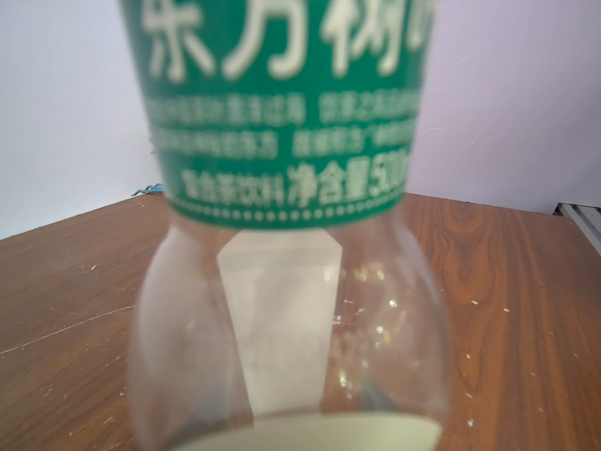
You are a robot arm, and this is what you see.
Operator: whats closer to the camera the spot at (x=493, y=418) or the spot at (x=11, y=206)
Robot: The spot at (x=493, y=418).
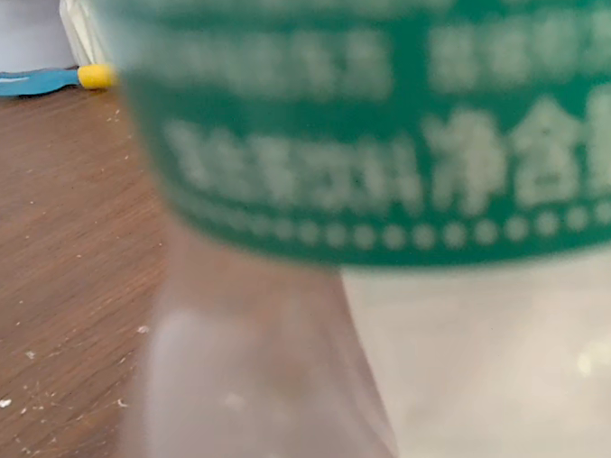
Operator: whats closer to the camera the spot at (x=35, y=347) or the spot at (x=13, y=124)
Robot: The spot at (x=35, y=347).
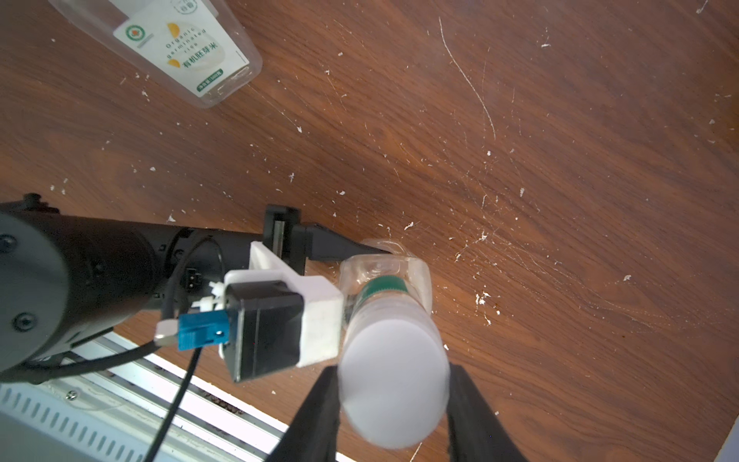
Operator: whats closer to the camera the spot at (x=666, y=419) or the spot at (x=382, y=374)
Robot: The spot at (x=382, y=374).
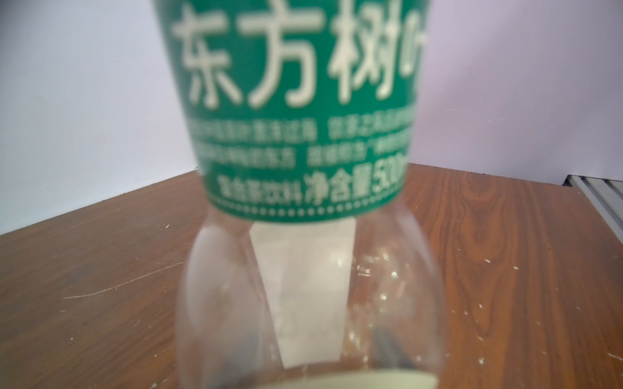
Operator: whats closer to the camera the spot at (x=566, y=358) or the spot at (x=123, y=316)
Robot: The spot at (x=566, y=358).
